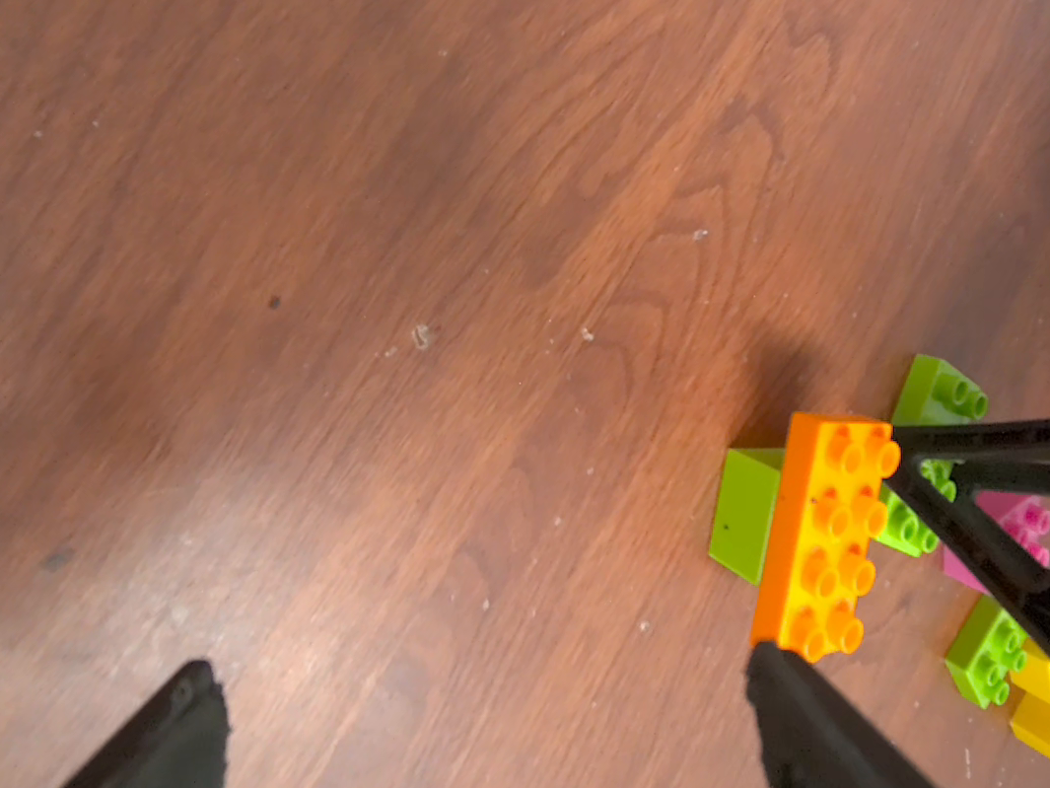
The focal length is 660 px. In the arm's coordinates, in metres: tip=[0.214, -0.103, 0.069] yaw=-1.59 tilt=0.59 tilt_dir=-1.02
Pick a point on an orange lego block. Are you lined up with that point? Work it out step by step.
Orange lego block: pixel (842, 452)
Where the gripper would land: (361, 500)
Offset right in the image ~ 0.118 m
Offset up in the image ~ 0.000 m
Image right, in the arm's axes = (cos(yaw), sin(yaw)) = (cos(-1.59), sin(-1.59)) = (-0.019, -1.000)
Image up, in the arm's axes = (-sin(yaw), cos(yaw)) = (1.000, -0.019)
Move = offset right * image right + offset up * image up = 0.118 * (-0.019, -1.000) + 0.000 * (1.000, -0.019) = (-0.002, -0.118) m
Goal = tip + move = (0.214, -0.103) + (-0.002, -0.118) = (0.212, -0.221) m
Length of the move = sqrt((-0.002)**2 + (-0.118)**2) = 0.118 m
Lined up (within 0.02 m)? 0.118 >= 0.02, so no
